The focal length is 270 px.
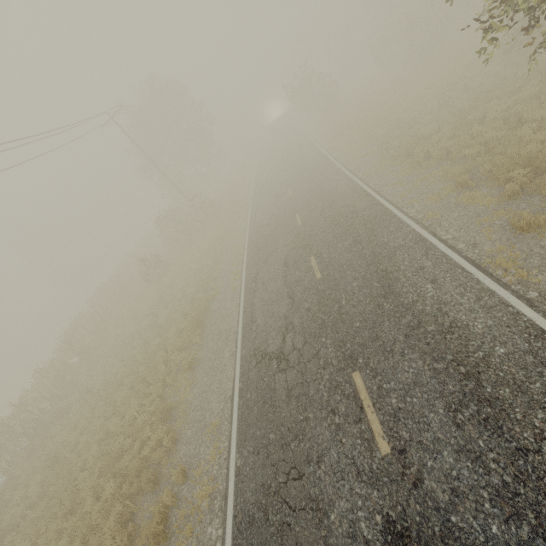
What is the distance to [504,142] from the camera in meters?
9.37

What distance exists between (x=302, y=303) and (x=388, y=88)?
25768 mm

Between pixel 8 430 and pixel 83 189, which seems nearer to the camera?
pixel 8 430

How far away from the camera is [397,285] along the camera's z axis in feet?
25.1

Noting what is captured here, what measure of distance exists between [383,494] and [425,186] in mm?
10409

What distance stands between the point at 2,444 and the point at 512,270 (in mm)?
21913

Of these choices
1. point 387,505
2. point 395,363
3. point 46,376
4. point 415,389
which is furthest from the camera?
point 46,376

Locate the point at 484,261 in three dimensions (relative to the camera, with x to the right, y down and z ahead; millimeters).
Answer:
(5360, -292, 6930)

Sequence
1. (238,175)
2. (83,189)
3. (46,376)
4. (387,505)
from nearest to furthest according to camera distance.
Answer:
(387,505), (46,376), (238,175), (83,189)

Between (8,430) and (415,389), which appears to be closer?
(415,389)

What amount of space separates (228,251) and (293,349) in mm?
11489

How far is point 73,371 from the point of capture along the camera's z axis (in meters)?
17.5

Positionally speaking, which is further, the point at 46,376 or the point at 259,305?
the point at 46,376

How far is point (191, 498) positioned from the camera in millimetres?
6777

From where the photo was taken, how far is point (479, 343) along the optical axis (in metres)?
5.43

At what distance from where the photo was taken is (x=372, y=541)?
4219 millimetres

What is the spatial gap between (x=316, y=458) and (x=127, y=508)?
6.17m

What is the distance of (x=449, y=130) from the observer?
501 inches

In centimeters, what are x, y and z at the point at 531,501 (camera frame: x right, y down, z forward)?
(347, 305, 365)

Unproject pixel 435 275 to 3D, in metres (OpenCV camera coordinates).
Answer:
(4.30, 0.08, 7.22)

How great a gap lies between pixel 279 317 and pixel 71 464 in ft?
31.6
